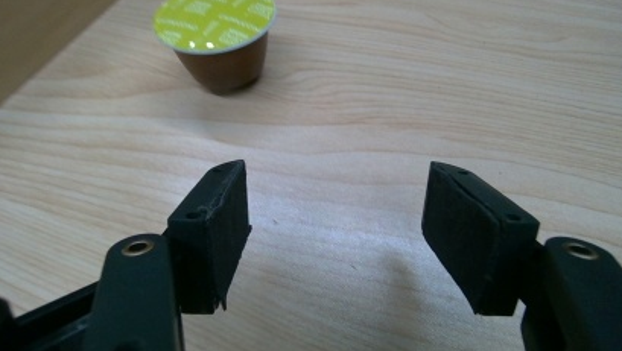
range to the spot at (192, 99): 16.4 cm
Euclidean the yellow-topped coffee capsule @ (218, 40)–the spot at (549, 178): 14.7 cm
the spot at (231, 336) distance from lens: 10.6 cm
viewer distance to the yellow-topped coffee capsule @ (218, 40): 13.2 cm
